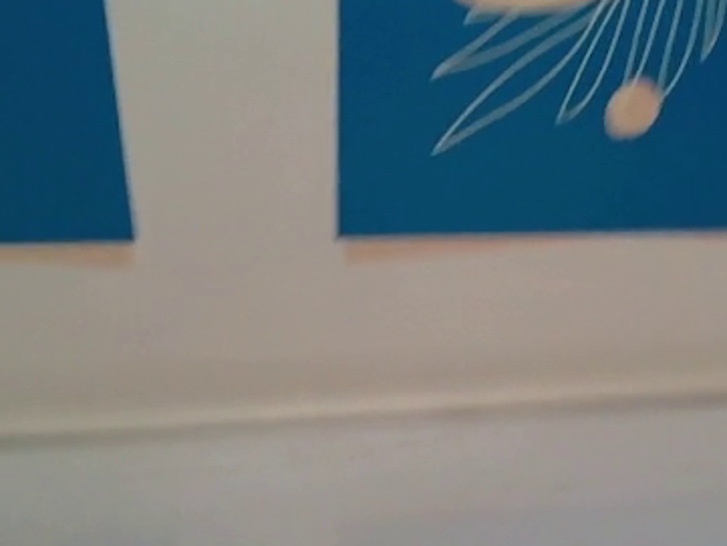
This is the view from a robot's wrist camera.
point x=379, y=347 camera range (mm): 556
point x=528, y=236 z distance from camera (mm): 532
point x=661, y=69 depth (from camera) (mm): 489
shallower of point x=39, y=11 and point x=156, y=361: point x=39, y=11
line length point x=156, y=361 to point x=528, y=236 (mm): 264
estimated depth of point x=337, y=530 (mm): 456
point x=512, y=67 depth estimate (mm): 481
